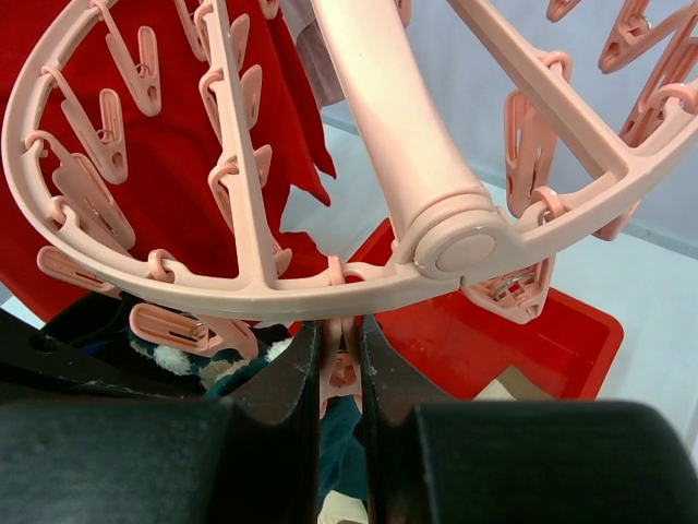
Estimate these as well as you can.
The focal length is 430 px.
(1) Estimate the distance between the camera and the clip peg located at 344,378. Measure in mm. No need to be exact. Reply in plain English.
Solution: The clip peg located at 344,378 lies at roughly 144 millimetres from the camera.
